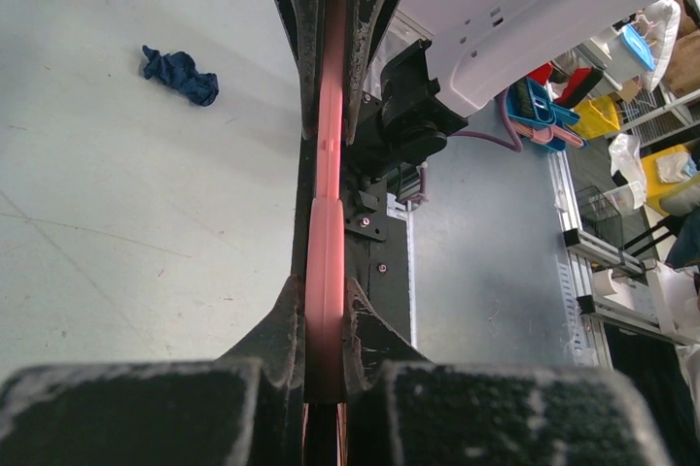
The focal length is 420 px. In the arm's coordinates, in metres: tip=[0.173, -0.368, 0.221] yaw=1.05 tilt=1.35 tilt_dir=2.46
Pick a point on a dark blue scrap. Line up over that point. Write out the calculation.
Dark blue scrap: at (169, 67)
Going straight down, the gripper lands at: (171, 355)
Offset right in the image ≈ -0.043 m
Offset up in the image ≈ 0.248 m
Image right, in the arm's axes = (cos(yaw), sin(yaw)) = (cos(1.05), sin(1.05)) = (0.498, 0.867)
Image up, in the arm's axes = (-sin(yaw), cos(yaw)) = (-0.867, 0.498)
Move = offset right * image right + offset up * image up = -0.043 * (0.498, 0.867) + 0.248 * (-0.867, 0.498) = (-0.236, 0.086) m
Target = tip + move = (0.173, -0.368) + (-0.236, 0.086) = (-0.063, -0.282) m
Length of the move = sqrt((-0.236)^2 + 0.086^2) = 0.251 m
Lined up before moving (within 0.02 m)? 0.251 >= 0.02, so no
